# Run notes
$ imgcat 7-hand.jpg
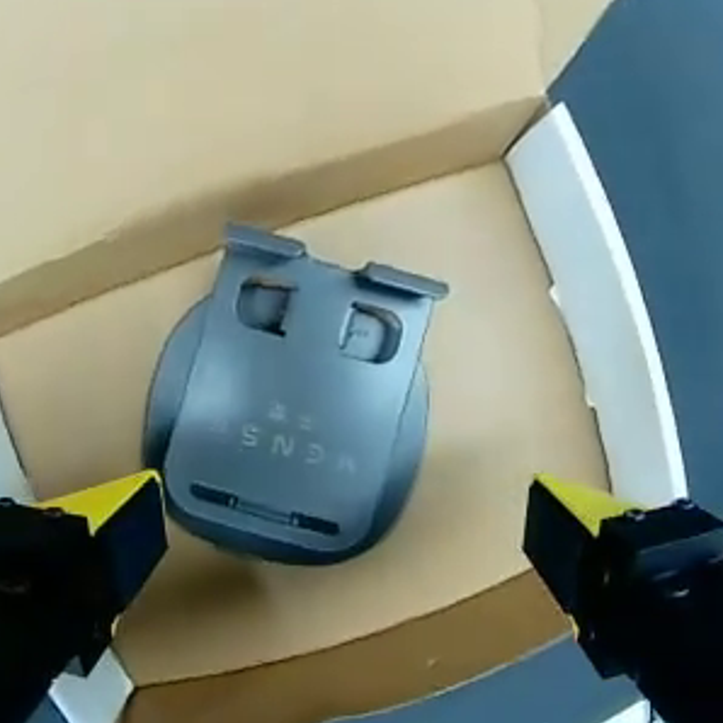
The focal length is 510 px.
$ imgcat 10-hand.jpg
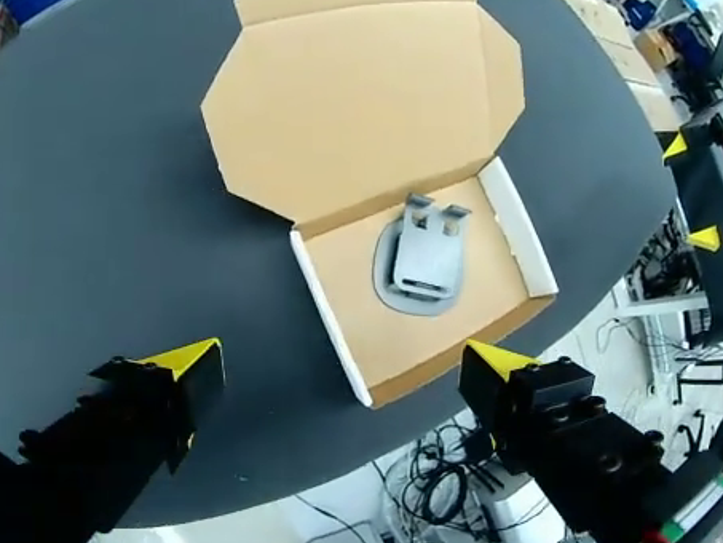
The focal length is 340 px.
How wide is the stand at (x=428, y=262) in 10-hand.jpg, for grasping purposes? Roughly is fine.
Approx. 0.08 m
